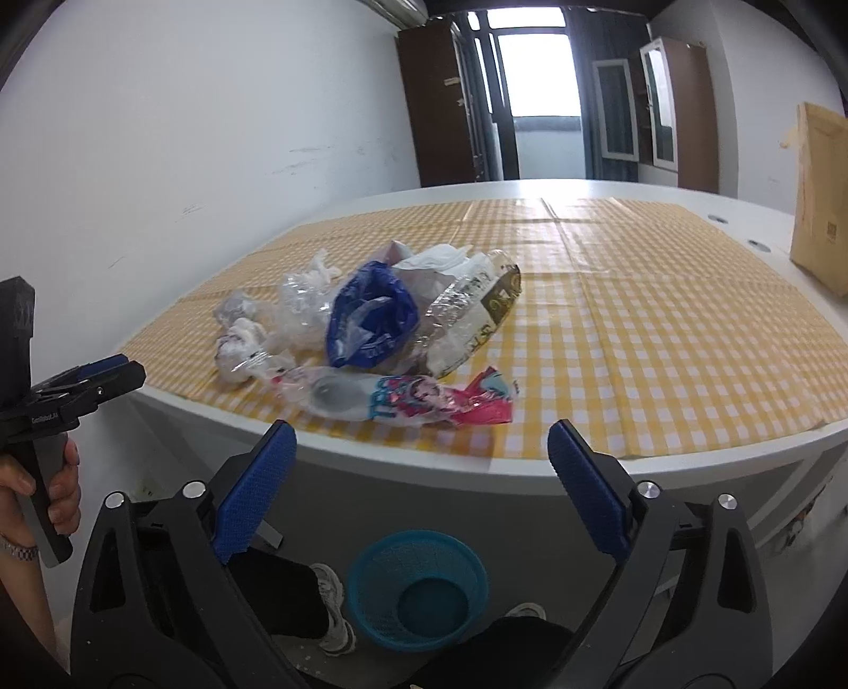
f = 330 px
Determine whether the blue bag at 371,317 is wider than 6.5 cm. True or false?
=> true
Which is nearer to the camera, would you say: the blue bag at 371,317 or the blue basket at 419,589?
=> blue bag
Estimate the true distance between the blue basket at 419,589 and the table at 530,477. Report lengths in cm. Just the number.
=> 76.8
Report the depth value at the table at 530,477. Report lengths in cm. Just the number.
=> 16.3
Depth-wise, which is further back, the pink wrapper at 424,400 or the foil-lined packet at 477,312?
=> foil-lined packet
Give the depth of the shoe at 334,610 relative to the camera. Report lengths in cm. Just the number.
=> 56.3
